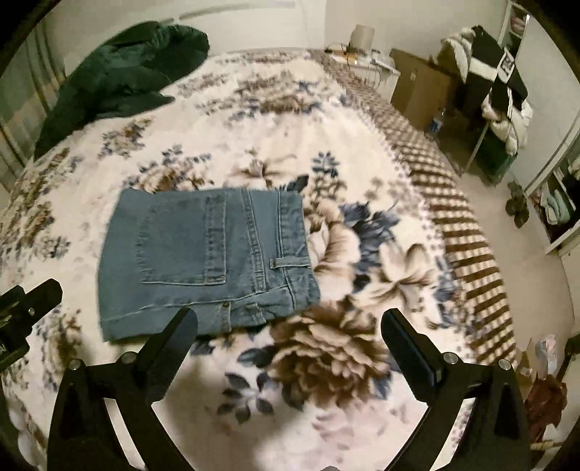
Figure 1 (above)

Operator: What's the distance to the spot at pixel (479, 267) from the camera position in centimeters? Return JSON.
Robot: {"value_cm": 38.8}
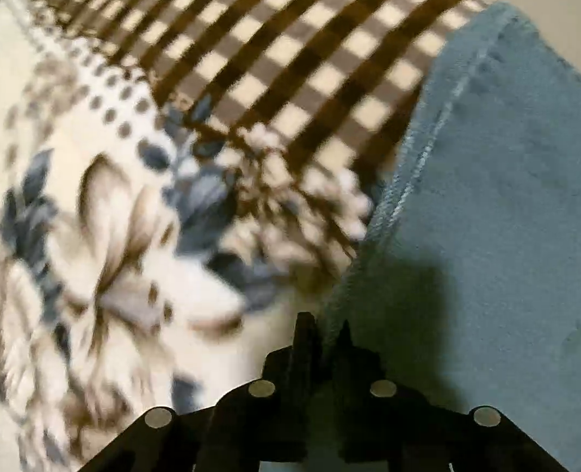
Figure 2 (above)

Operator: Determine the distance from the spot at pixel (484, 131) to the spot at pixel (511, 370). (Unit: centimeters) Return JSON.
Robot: {"value_cm": 10.7}
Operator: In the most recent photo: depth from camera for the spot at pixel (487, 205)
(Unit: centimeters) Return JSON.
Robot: {"value_cm": 12.3}
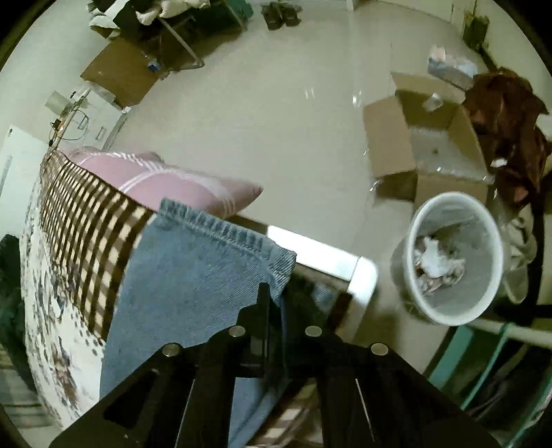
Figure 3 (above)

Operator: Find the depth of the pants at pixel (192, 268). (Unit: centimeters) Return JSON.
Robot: {"value_cm": 14.8}
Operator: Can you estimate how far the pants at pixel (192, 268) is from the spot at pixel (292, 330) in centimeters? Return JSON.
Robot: {"value_cm": 10.0}
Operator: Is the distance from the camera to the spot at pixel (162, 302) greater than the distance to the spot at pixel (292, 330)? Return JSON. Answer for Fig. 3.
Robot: {"value": true}
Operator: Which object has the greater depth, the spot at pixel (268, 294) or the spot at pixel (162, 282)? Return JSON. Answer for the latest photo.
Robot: {"value": "spot at pixel (162, 282)"}
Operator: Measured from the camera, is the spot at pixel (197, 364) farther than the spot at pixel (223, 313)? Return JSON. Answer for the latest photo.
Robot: {"value": false}
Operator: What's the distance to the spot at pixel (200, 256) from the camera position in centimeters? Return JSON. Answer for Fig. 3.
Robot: {"value_cm": 14.9}
